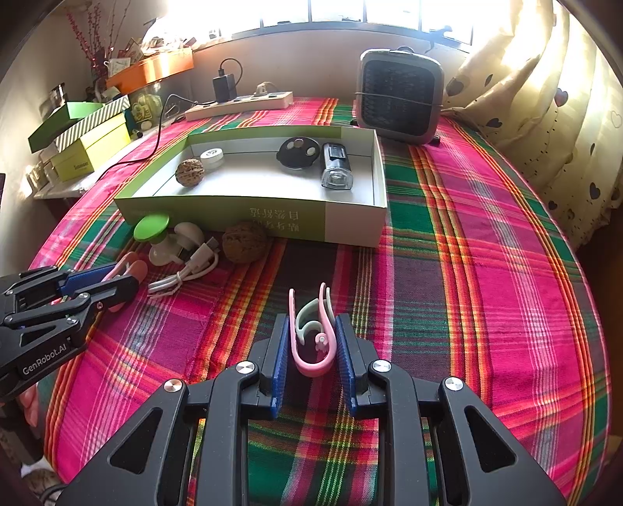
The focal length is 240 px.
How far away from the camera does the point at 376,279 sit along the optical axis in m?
0.148

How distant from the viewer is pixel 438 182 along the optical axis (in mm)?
221

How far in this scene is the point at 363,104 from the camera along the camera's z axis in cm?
26.8

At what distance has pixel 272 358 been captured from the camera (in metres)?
0.084

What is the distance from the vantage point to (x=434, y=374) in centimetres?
10.6

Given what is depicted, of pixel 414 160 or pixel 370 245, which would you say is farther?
pixel 414 160

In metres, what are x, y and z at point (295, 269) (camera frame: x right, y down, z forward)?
(-0.009, 0.005, 0.155)

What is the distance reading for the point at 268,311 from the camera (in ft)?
0.448

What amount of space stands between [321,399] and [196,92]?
0.832 meters

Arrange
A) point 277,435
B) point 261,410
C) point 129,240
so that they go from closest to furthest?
point 261,410 → point 277,435 → point 129,240

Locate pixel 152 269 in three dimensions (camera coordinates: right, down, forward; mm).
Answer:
(-124, 7, 159)

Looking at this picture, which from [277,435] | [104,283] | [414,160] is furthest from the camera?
[414,160]

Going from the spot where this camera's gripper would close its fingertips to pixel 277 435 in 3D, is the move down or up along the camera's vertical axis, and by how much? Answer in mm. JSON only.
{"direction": "down", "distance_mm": 47}

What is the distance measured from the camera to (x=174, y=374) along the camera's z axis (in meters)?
0.110

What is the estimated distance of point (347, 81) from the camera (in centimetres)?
48.0

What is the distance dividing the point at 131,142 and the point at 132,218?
18.76 inches

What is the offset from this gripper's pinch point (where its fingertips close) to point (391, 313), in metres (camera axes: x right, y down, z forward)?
(0.047, -0.006, 0.003)

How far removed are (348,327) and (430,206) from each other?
0.492 ft

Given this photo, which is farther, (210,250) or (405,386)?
(210,250)

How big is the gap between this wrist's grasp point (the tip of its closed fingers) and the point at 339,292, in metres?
0.028

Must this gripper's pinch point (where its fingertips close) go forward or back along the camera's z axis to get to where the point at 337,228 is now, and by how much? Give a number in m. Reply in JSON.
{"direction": "forward", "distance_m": 0.025}

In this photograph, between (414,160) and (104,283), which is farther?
(414,160)

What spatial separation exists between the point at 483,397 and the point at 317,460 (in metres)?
0.095

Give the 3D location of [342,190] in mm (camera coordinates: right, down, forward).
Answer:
(29, -63, 206)

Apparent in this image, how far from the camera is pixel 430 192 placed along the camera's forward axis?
8.22 inches

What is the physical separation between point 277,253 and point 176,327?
85mm

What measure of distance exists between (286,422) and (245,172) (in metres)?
0.228
